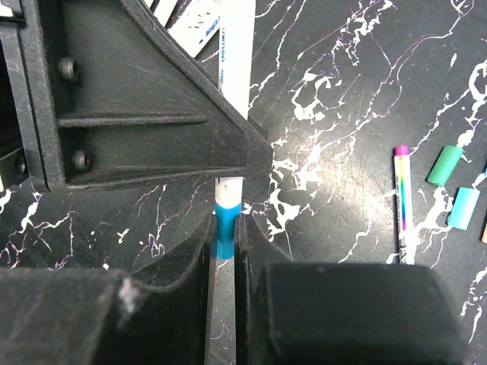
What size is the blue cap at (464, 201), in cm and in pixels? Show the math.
True size ≈ 3.0 cm
Edges: (455, 227), (470, 188)
Size in pixels = sqrt((470 - 455)^2 + (227 - 188)^2) = 42 px
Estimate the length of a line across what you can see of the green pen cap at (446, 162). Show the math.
True size ≈ 3.1 cm
Edges: (434, 184), (455, 147)
Size in pixels = sqrt((455 - 434)^2 + (184 - 147)^2) = 43 px
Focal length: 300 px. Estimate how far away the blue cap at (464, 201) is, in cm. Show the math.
Distance from the camera = focal length * true size / size in pixels = 300 * 3.0 / 42 = 21.4 cm
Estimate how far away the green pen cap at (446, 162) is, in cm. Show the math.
Distance from the camera = focal length * true size / size in pixels = 300 * 3.1 / 43 = 21.6 cm
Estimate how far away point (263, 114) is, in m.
0.25
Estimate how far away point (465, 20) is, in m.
0.23
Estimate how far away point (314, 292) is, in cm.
3.2
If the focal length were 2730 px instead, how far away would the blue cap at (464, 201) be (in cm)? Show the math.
Distance from the camera = focal length * true size / size in pixels = 2730 * 3.0 / 42 = 195.0 cm
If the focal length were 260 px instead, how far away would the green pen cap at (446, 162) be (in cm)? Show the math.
Distance from the camera = focal length * true size / size in pixels = 260 * 3.1 / 43 = 18.7 cm
